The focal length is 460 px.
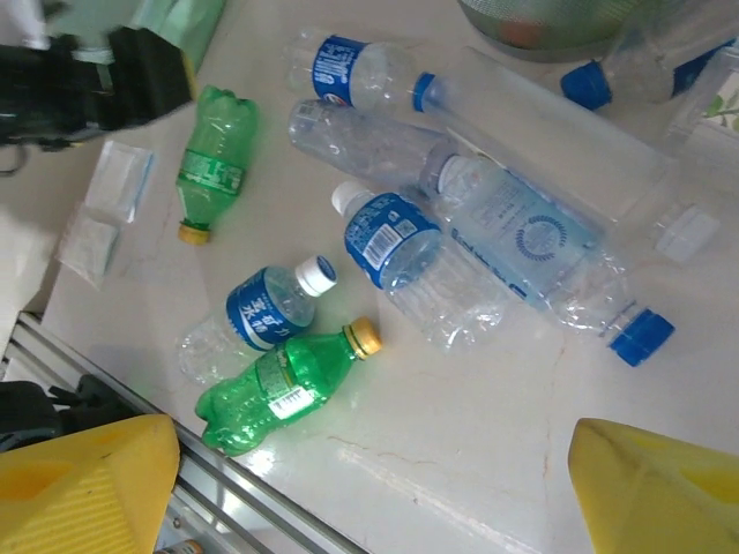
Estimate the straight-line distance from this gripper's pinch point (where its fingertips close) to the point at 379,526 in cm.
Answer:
29.6

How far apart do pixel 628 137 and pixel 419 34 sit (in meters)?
0.229

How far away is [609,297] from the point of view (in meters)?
0.258

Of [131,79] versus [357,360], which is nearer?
[131,79]

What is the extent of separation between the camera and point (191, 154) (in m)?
0.450

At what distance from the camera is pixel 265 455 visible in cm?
40.9

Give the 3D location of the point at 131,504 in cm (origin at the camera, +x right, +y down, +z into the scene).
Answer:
(-4.1, 4.0, 7.8)

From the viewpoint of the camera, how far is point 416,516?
0.332 meters

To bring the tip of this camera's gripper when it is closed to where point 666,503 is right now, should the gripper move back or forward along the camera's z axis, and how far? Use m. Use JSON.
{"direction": "back", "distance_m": 0.028}

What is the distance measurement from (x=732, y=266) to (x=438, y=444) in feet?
0.725

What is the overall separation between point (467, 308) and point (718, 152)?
6.32 inches

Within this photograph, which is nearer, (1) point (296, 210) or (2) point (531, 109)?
(2) point (531, 109)

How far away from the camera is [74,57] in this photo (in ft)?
0.941

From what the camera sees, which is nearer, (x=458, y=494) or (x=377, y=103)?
(x=458, y=494)

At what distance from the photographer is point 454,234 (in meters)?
0.307

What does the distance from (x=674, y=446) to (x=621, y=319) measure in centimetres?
20.3

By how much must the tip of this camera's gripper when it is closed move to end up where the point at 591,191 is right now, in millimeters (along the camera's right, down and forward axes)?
(132, -85, 175)

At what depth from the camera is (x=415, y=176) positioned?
1.117 ft

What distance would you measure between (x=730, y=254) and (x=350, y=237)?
0.240 meters

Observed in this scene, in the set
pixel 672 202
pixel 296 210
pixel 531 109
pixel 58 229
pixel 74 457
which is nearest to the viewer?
pixel 74 457

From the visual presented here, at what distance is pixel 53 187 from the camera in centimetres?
66.4

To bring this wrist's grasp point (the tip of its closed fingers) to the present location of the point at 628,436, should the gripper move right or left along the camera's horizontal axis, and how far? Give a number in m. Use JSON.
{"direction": "right", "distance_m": 0.046}

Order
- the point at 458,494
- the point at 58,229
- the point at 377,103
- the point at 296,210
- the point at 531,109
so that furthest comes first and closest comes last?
the point at 58,229, the point at 296,210, the point at 377,103, the point at 458,494, the point at 531,109

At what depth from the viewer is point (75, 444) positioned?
0.251 feet

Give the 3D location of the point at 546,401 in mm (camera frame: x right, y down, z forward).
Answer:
(121, 84, 304)

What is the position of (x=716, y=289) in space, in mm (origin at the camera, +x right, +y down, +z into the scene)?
(210, 7, 270)

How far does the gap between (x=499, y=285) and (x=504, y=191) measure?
6.1 cm
